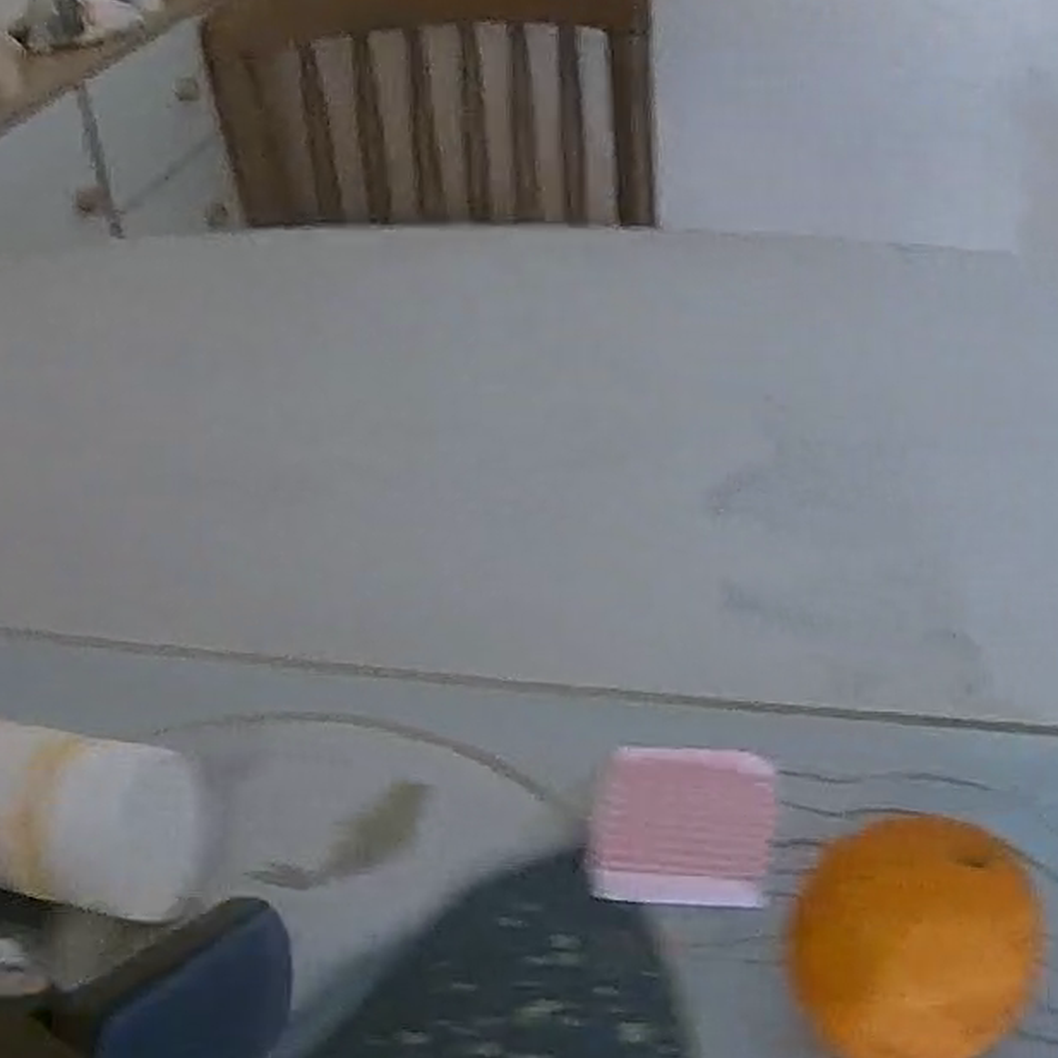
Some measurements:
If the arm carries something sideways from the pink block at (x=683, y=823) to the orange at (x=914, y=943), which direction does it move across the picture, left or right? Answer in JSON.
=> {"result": "right"}
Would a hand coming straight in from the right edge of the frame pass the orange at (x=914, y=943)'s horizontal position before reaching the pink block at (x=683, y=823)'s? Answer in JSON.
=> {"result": "yes"}
